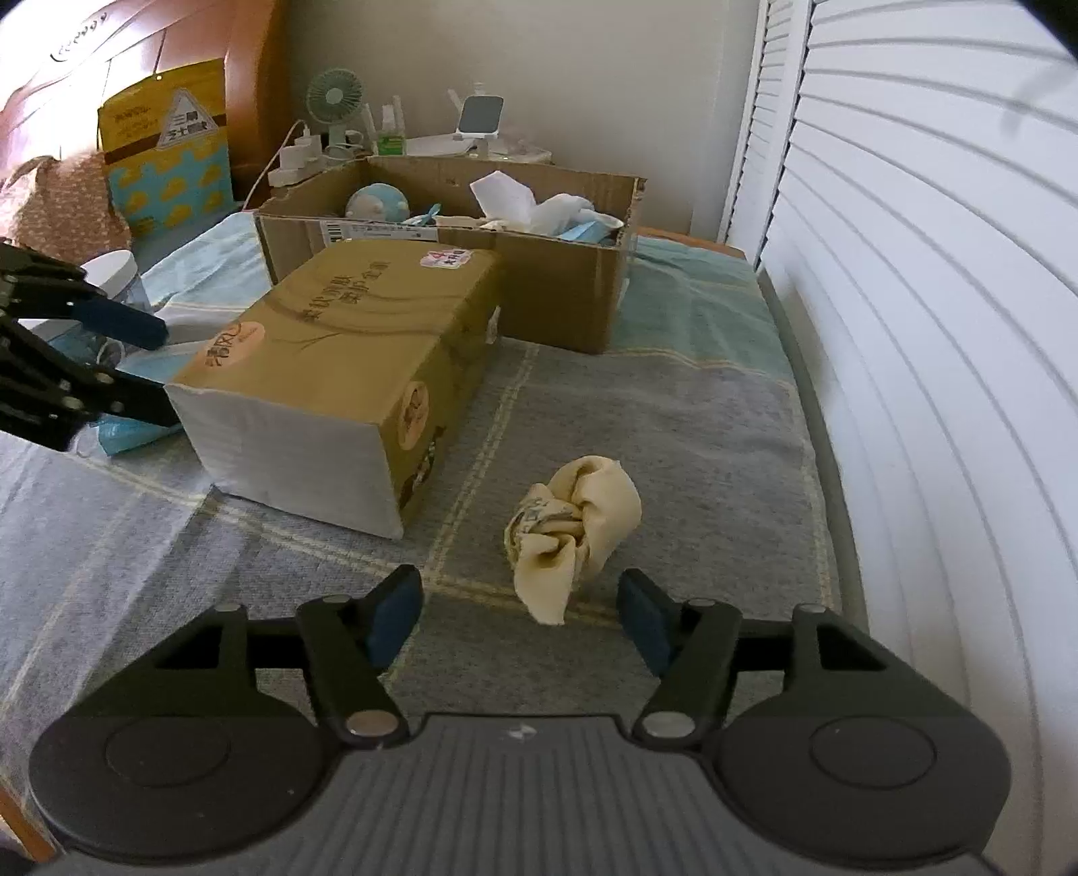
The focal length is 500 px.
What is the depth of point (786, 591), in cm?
16.5
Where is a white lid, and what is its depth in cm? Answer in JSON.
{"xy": [110, 271], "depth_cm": 21.6}
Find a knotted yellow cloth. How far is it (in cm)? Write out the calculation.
Position in the image: (566, 527)
Edges: (517, 594), (617, 462)
Size in pixels = √((617 − 517)² + (594 − 462)²) = 166 px
True size ≈ 5.1 cm
Distance = focal length × true size ÷ size in pixels = 500 × 5.1 ÷ 166 = 15.4 cm
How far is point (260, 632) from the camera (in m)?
0.078
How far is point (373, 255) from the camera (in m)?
0.215
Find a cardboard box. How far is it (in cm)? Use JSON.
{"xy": [323, 405], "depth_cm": 14.3}
